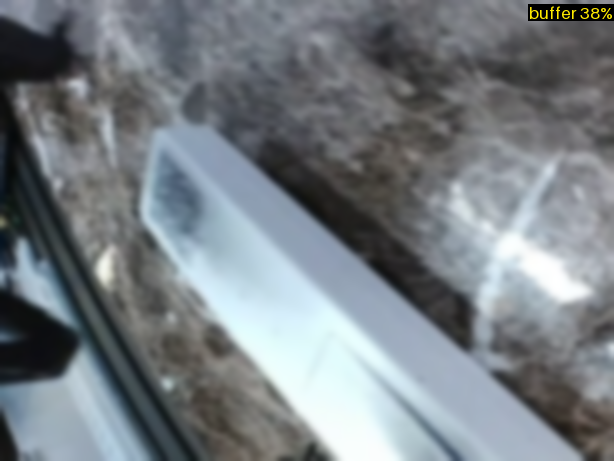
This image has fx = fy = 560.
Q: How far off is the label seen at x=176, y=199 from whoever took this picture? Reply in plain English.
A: Looks like 16 cm.
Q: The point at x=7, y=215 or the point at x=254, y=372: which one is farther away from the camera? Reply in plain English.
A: The point at x=7, y=215 sits farther back.
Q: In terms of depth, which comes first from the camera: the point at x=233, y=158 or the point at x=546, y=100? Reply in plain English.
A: Looks like the point at x=546, y=100.
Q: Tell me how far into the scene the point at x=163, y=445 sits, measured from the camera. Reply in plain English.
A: About 26 cm.
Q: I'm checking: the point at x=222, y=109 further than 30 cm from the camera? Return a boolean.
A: false
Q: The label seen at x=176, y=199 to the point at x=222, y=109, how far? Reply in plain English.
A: I get 3 cm.
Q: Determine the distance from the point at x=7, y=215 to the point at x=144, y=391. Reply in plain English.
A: Just about 25 cm.
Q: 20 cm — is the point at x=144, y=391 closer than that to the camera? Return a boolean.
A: false
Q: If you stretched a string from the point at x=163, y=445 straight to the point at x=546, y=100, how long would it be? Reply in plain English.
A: It's about 24 cm.
